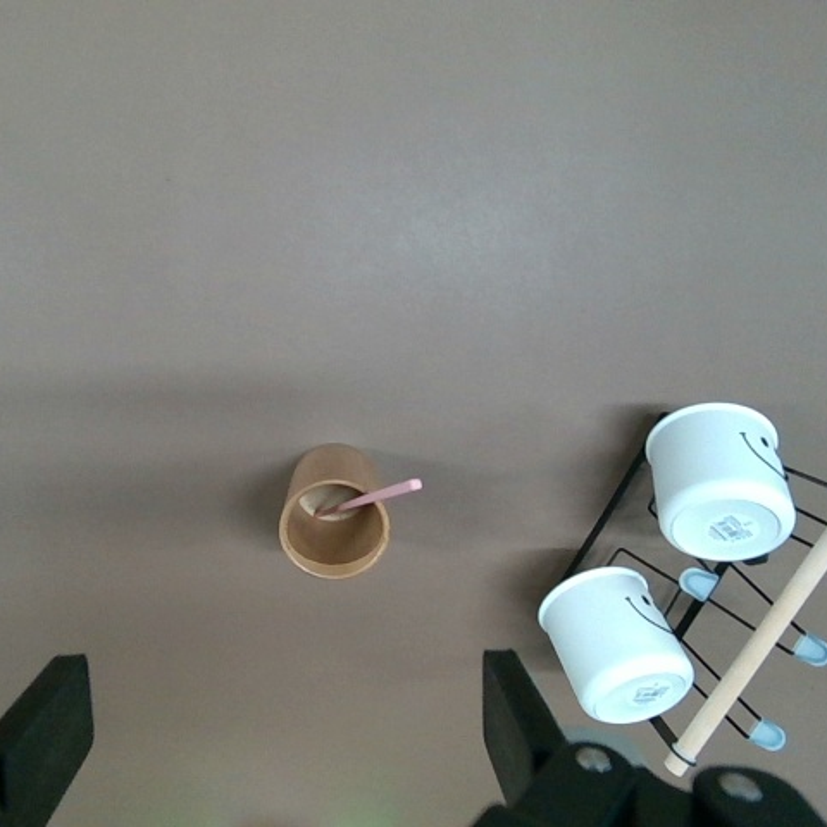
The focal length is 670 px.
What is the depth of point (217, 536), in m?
0.64
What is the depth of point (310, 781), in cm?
68.3
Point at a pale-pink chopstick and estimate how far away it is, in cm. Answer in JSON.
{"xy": [407, 486], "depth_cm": 47.4}
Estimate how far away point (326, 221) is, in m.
0.58
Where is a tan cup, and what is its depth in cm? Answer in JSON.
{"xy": [335, 547], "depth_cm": 55.4}
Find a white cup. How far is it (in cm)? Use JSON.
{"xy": [626, 664], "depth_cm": 47.7}
